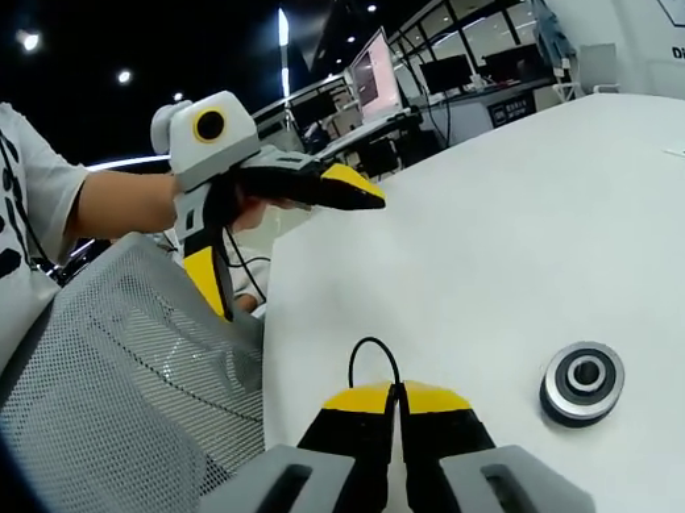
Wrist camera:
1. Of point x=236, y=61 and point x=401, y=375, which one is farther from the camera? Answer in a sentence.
Looking at point x=401, y=375 and point x=236, y=61, the one further back is point x=236, y=61.
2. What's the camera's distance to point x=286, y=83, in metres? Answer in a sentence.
The distance between the camera and point x=286, y=83 comes out to 3.94 meters.
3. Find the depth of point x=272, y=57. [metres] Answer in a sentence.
Measured from the camera, point x=272, y=57 is 3.11 meters away.
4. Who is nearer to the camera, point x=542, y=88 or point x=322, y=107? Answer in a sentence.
Weighing point x=542, y=88 against point x=322, y=107 for camera distance, the nearer is point x=542, y=88.
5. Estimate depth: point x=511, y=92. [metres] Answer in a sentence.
Seen from the camera, point x=511, y=92 lies at a depth of 1.44 meters.
